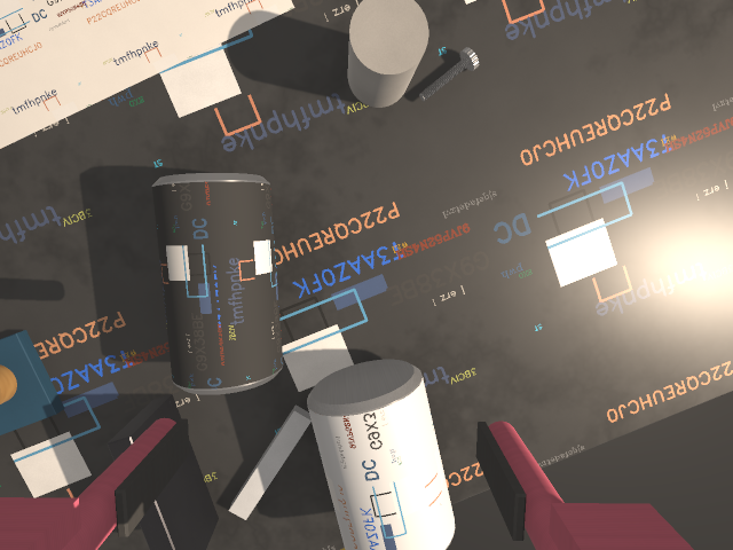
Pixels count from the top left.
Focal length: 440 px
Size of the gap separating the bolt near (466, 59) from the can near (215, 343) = 0.113 meters
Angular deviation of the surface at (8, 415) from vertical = 90 deg
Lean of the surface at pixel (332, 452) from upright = 45 deg
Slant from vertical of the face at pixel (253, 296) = 45 deg
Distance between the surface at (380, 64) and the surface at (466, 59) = 0.086 meters
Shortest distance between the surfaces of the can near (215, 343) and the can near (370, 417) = 0.024 meters
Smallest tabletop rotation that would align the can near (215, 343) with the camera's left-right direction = 87 deg
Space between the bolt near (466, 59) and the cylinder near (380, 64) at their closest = 0.009 meters
